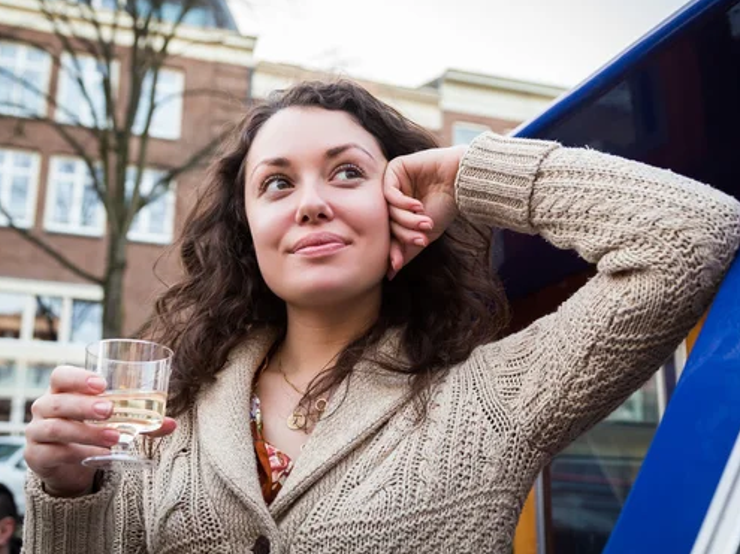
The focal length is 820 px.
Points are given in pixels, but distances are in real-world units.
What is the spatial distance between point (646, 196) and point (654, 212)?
40mm

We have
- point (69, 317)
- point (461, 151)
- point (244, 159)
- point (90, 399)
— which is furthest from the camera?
point (69, 317)

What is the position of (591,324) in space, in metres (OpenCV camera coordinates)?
(0.37, 0.08, 1.38)

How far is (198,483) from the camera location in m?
1.56

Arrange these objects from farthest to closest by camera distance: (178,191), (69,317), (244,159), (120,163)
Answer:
(69,317)
(178,191)
(120,163)
(244,159)

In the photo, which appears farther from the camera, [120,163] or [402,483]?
[120,163]

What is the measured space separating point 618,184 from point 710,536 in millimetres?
668

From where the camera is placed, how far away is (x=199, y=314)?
6.86 ft

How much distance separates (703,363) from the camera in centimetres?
115

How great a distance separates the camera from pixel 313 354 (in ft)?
6.16

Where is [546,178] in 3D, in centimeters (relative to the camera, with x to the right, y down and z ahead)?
(33, -19, 154)

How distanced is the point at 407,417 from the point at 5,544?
3898 millimetres

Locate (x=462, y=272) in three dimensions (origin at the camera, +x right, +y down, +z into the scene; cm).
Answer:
(23, -1, 206)

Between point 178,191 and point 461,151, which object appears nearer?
point 461,151

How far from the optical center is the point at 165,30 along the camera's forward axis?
11.3 m

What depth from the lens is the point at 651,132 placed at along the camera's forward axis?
198 centimetres

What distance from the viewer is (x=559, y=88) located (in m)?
22.3

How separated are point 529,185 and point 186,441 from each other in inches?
33.9

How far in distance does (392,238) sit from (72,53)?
10.2 m

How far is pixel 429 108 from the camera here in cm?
2263

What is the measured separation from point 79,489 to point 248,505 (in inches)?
11.8

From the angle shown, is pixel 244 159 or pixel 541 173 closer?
pixel 541 173

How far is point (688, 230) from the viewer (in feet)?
4.41
